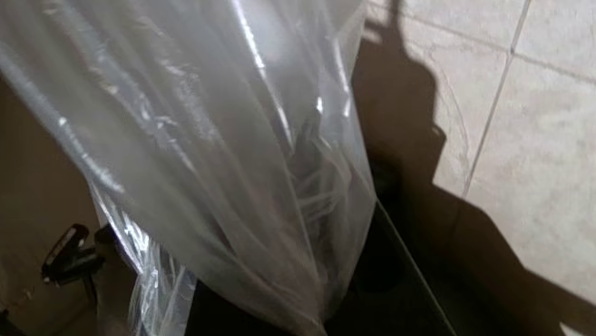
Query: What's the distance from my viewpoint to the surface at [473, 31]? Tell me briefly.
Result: The range from the camera to the surface at [473, 31] is 49.0 centimetres.
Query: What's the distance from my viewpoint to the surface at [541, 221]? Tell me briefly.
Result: The range from the camera to the surface at [541, 221] is 56.1 centimetres.
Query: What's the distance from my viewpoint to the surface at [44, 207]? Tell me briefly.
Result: The range from the camera to the surface at [44, 207] is 101.1 centimetres.
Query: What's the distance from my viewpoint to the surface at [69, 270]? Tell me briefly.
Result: The range from the camera to the surface at [69, 270] is 55.0 centimetres.
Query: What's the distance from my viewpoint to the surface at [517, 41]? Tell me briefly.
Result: The range from the camera to the surface at [517, 41] is 47.3 centimetres.
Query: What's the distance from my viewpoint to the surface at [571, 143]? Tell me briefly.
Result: The range from the camera to the surface at [571, 143] is 49.7 centimetres.
